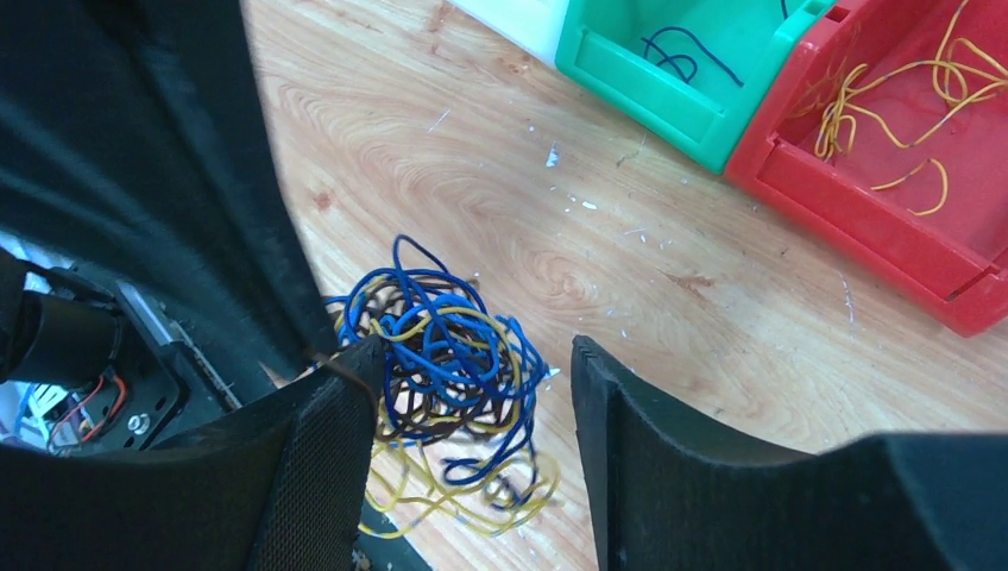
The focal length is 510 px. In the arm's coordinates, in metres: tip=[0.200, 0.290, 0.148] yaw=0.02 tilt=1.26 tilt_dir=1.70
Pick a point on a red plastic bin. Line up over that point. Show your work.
Red plastic bin: pixel (936, 255)
Spot straight below the gripper: (478, 349)
Offset right in the picture ≈ 0.155 m
Offset up in the picture ≈ 0.046 m
Picture right, in the arm's axes = (cos(yaw), sin(yaw)) = (cos(0.02), sin(0.02)) = (1.000, 0.020)
Picture up, in the arm's axes = (-sin(yaw), cos(yaw)) = (-0.020, 1.000)
Move = offset right * picture right + offset up * picture up = 0.155 * (1.000, 0.020) + 0.046 * (-0.020, 1.000) = (0.154, 0.049) m
New position = tip + move = (0.200, 0.290) + (0.154, 0.049) = (0.354, 0.339) m
Distance to move = sqrt(0.154^2 + 0.049^2) = 0.162 m
Lined up already (within 0.02 m)? 0.162 >= 0.02, so no
